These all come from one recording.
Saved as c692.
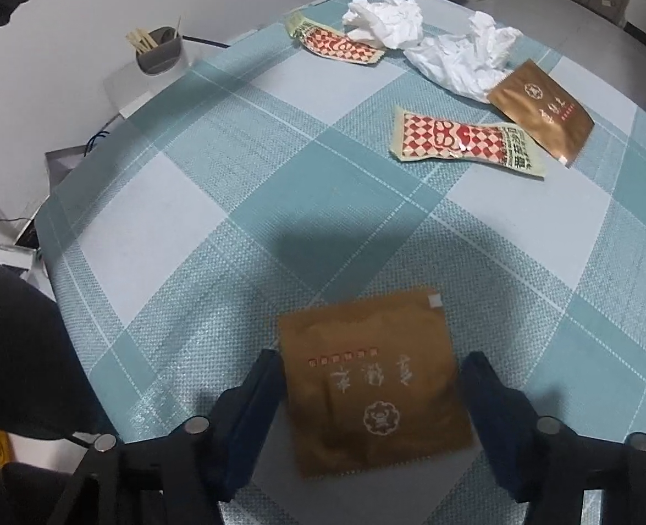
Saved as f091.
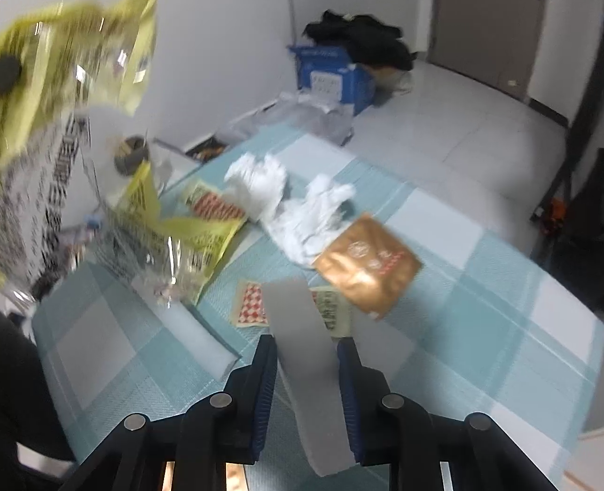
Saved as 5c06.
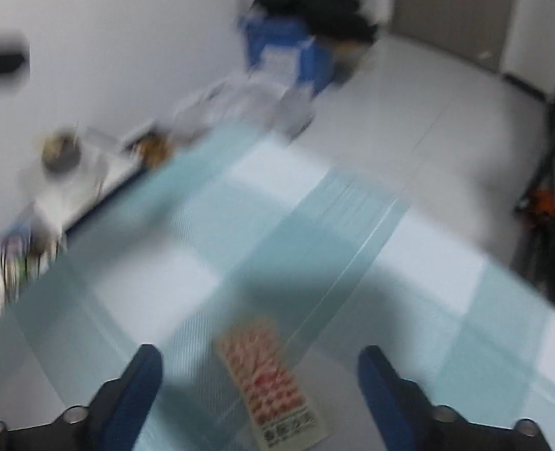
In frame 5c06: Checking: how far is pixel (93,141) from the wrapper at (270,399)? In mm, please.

Estimated: 858 mm.

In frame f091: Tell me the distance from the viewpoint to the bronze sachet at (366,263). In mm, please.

That's 192 mm.

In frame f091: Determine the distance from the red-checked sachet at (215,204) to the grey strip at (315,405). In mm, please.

It comes to 196 mm.

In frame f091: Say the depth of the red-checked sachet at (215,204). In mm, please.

The depth is 248 mm.

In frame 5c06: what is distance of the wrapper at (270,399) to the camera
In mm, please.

Its depth is about 142 mm.

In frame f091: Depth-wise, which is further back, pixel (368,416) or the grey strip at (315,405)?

Looks like the grey strip at (315,405).

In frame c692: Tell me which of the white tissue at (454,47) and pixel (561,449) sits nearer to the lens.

It looks like pixel (561,449) is nearer.

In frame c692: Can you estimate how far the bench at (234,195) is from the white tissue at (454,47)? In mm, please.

Estimated: 147 mm.

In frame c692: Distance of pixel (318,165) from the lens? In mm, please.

I'd say 153 mm.

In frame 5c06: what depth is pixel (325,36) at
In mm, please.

943 mm.

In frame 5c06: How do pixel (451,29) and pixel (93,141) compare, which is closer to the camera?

I'd say pixel (93,141).

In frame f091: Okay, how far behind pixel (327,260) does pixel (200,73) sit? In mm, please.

By about 611 mm.

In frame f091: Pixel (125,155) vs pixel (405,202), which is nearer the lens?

Pixel (405,202).

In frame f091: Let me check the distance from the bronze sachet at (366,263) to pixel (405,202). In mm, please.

Approximately 78 mm.

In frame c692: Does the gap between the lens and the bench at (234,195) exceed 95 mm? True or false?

True.

